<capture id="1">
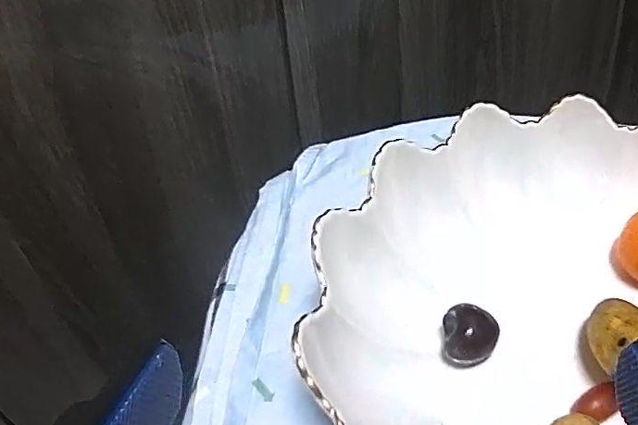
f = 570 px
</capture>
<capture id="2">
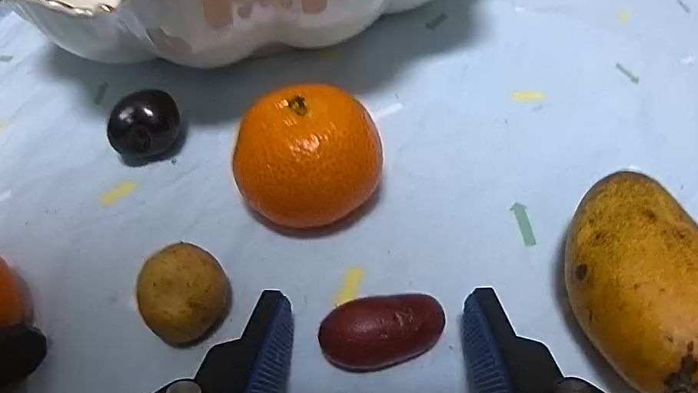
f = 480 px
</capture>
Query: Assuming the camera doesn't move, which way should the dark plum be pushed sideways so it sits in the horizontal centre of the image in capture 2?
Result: right
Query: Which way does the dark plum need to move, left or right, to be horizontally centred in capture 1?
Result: left
